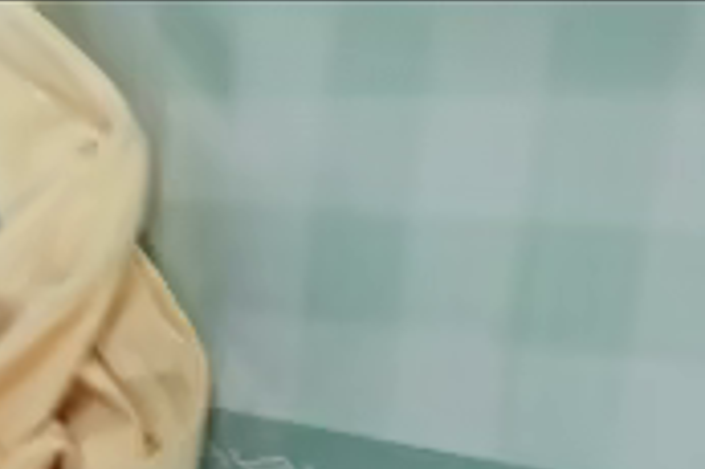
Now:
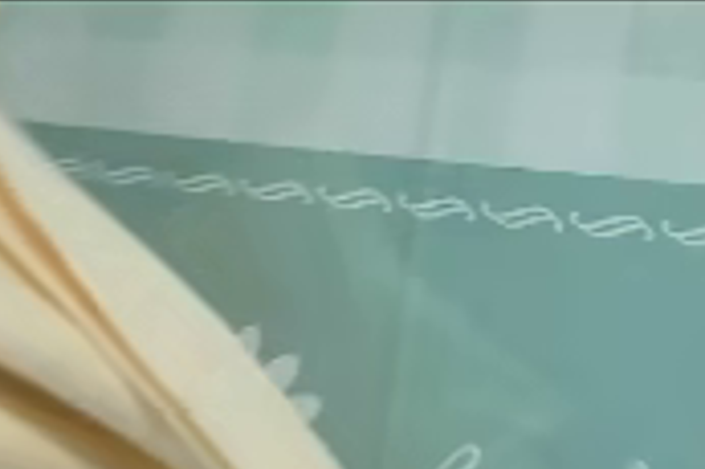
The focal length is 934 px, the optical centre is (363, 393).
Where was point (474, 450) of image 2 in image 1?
out of view
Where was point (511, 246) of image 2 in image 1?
out of view
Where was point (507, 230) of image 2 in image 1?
out of view
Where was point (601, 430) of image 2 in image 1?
out of view
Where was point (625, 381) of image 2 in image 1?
out of view
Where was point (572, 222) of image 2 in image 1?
out of view
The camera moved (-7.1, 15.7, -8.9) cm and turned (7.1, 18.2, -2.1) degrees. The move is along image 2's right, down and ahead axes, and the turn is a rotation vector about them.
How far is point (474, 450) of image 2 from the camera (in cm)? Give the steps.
Match in image 1: out of view, so can't triangulate
Depth ≈ 38.2 cm
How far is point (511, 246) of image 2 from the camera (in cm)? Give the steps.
Match in image 1: out of view, so can't triangulate
Depth ≈ 38.2 cm
